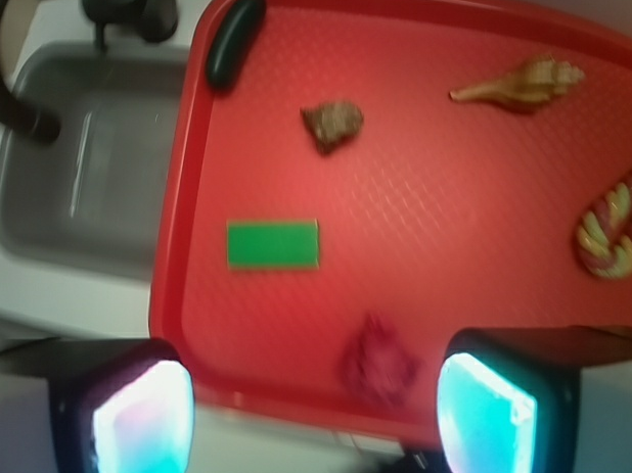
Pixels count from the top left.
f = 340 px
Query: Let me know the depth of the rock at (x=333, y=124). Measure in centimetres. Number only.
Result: 22
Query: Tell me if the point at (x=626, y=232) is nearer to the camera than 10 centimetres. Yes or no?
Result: no
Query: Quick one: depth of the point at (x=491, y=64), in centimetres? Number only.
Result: 24
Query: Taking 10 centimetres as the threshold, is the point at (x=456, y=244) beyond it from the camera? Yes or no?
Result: yes
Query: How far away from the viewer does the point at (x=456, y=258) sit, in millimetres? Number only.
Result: 236
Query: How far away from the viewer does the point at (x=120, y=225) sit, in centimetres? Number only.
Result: 26
